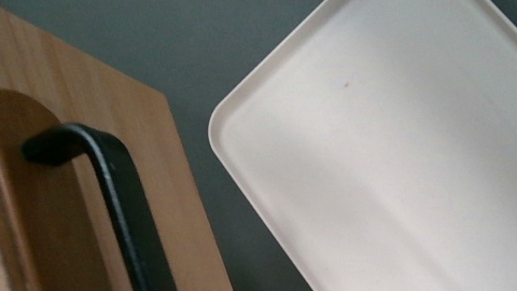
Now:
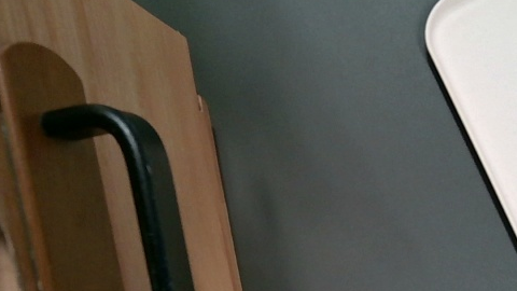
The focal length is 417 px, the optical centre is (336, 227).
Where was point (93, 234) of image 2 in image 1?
moved
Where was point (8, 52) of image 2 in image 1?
moved
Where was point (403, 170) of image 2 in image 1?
[223, 254]
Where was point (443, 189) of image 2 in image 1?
[257, 264]
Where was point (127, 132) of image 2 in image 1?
moved
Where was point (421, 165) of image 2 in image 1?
[236, 246]
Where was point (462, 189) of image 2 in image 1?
[272, 260]
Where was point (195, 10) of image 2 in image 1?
hidden
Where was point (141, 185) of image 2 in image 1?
moved
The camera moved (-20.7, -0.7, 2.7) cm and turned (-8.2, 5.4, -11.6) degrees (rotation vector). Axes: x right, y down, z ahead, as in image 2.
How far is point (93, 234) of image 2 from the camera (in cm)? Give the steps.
Same point in image 1: it moved, so can't triangulate
Depth ≈ 14.5 cm
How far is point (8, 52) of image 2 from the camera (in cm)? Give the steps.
Same point in image 1: it moved, so can't triangulate
Depth ≈ 12.7 cm
